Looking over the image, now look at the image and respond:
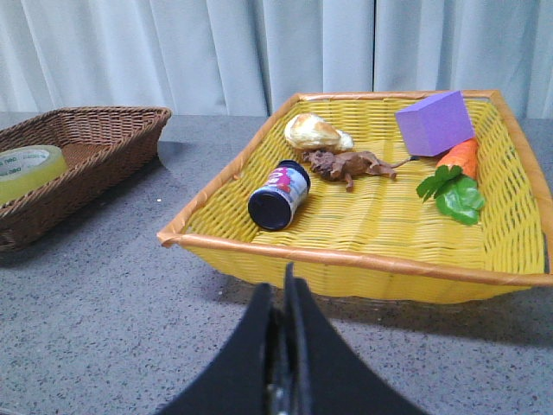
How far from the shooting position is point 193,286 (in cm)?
38.7

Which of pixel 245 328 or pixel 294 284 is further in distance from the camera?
pixel 294 284

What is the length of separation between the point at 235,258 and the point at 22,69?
86.8 cm

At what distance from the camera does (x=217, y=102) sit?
2.756 feet

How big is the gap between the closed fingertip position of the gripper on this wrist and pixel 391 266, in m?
0.182

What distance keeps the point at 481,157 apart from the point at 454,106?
6.8cm

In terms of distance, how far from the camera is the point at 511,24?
2.062ft

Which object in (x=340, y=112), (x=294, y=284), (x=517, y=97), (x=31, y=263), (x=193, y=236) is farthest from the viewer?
(x=517, y=97)

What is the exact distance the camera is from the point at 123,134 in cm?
69.5

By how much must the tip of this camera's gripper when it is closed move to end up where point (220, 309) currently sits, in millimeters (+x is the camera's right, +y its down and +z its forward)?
(-48, 62, 241)

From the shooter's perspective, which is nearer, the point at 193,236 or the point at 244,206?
the point at 193,236

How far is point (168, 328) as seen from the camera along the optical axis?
1.128 ft

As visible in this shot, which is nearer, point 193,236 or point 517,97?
point 193,236

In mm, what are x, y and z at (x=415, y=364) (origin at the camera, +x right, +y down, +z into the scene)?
(97, 114, 294)

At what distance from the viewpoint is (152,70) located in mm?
858

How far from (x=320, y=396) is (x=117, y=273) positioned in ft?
1.273

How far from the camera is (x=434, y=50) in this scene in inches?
26.88

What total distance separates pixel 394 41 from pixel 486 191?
34.6 cm

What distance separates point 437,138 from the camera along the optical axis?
507 mm

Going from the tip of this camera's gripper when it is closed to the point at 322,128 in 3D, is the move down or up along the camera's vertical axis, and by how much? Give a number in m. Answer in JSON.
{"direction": "up", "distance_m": 0.115}

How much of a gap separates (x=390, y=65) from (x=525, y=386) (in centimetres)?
55.0

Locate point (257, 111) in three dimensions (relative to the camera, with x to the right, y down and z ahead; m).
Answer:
(-0.032, -0.165, 0.820)

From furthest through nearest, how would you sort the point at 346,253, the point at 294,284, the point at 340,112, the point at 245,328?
the point at 340,112, the point at 346,253, the point at 294,284, the point at 245,328

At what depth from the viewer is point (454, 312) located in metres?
0.332

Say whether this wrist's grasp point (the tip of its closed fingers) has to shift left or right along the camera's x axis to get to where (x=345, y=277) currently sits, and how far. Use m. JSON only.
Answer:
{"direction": "right", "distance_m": 0.049}

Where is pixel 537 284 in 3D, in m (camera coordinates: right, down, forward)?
(0.160, 0.053, 0.261)

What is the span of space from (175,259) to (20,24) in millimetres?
759
